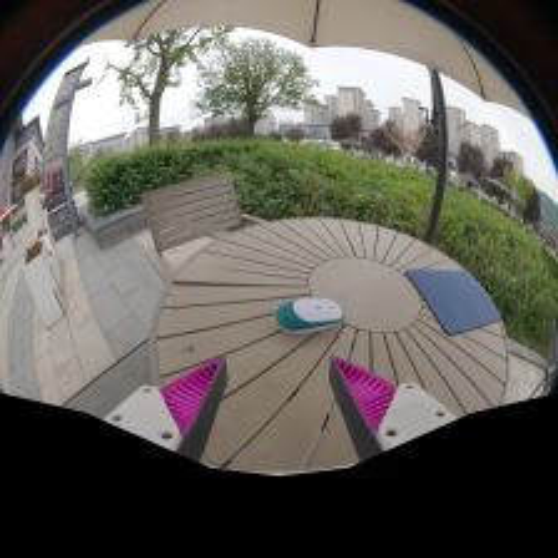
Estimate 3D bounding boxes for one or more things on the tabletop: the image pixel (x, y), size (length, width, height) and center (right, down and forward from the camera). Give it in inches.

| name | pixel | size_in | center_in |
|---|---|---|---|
| teal and white mouse | [300, 315] | [3.8, 1.8, 1.1] | [1.9, 2.3, 12.4] |

